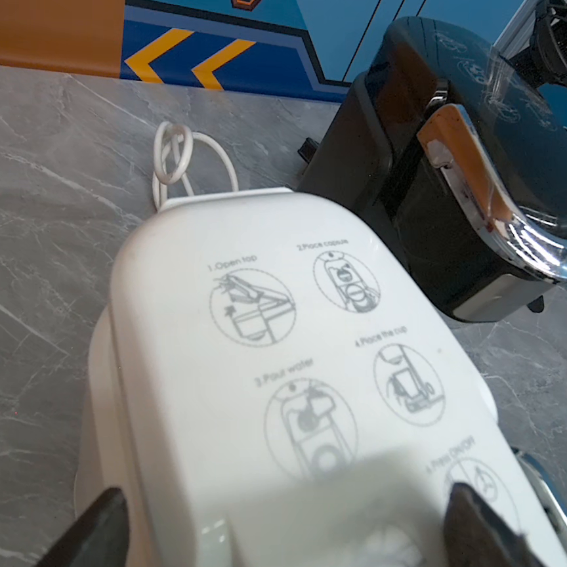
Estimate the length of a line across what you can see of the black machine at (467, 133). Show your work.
Actual size: about 17.5 cm
Opposite edges: (453, 317), (475, 34)
Apparent size = sqrt((475 - 453)^2 + (317 - 34)^2) = 284 px
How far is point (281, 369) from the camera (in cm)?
10.7
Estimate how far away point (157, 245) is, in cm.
12.1
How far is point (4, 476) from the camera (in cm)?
27.1
